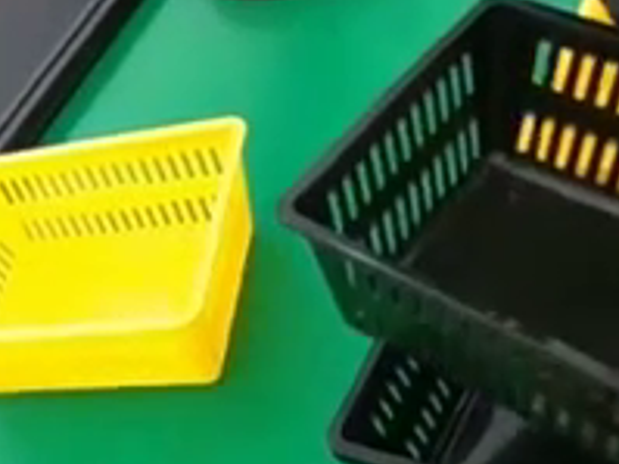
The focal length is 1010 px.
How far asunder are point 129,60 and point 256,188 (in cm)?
16.3

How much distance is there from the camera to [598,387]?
248 millimetres

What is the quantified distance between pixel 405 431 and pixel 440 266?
0.183ft

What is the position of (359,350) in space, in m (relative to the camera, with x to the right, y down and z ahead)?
(0.019, 0.048, 0.412)

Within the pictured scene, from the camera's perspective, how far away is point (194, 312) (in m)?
0.378

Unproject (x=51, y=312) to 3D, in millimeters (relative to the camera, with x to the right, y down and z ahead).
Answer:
(-125, 39, 473)

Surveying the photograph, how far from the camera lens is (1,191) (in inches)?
19.07

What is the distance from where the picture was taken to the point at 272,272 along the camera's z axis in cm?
45.5

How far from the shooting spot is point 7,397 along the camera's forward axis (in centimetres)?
44.8

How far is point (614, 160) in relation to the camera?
1.075 ft

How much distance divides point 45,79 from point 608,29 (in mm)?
384

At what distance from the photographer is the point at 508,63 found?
33.0 centimetres

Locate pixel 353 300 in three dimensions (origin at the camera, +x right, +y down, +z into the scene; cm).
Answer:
(1.1, 2.0, 29.0)

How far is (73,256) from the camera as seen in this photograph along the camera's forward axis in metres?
0.496

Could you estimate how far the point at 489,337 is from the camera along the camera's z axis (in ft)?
0.862

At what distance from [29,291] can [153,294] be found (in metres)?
0.072

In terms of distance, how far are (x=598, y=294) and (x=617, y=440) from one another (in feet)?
0.221
